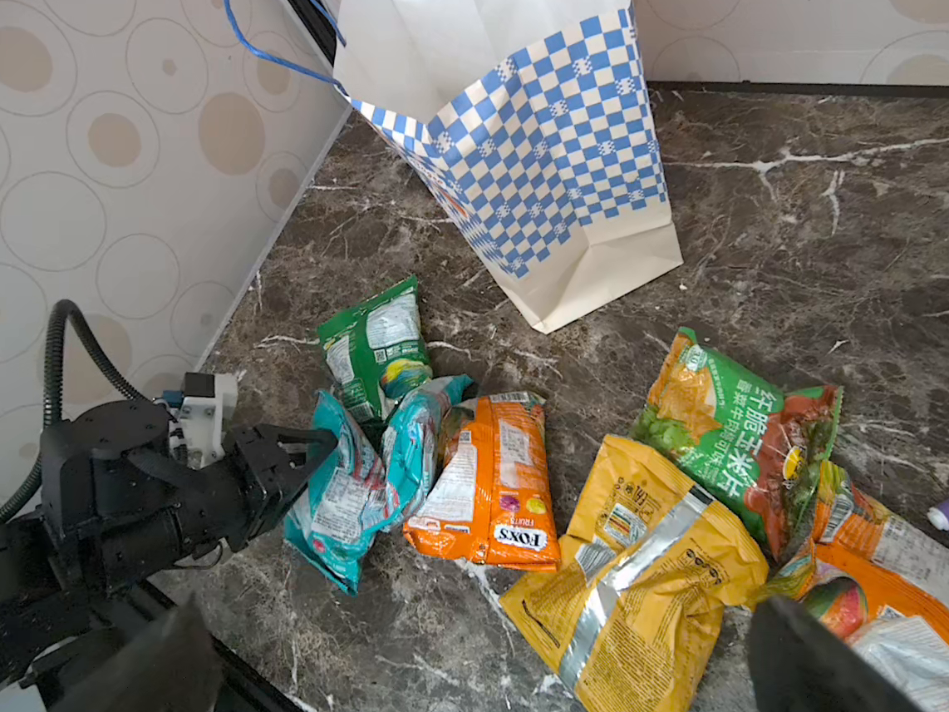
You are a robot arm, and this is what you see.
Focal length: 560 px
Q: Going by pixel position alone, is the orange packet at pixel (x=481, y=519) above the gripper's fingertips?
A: yes
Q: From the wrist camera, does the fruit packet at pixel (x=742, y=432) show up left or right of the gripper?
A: right
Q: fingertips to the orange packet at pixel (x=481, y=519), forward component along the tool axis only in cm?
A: 27.9 cm
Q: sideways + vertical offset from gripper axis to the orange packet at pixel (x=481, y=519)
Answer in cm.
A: left by 0.2 cm, then down by 26.0 cm
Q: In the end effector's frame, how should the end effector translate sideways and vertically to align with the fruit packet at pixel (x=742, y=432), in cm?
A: right by 19.8 cm, then down by 18.1 cm
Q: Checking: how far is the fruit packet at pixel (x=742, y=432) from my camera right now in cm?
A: 43.0 cm
